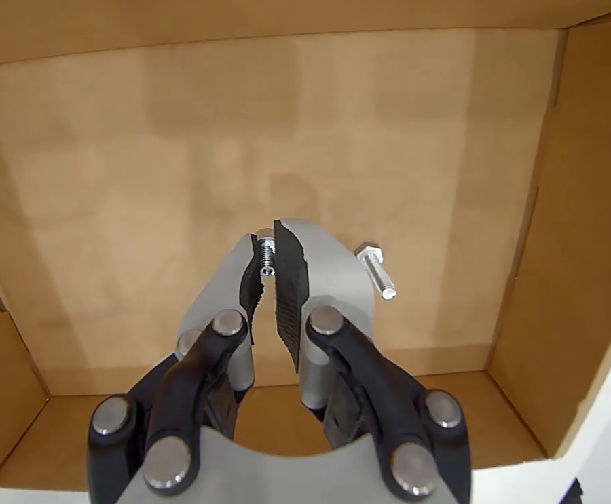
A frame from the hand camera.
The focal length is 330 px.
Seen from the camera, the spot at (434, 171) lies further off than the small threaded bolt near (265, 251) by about 4 centimetres.
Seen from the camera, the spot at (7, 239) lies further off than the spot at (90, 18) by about 6 centimetres.
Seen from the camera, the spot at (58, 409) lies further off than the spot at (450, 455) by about 14 centimetres.
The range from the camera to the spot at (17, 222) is 16 centimetres.
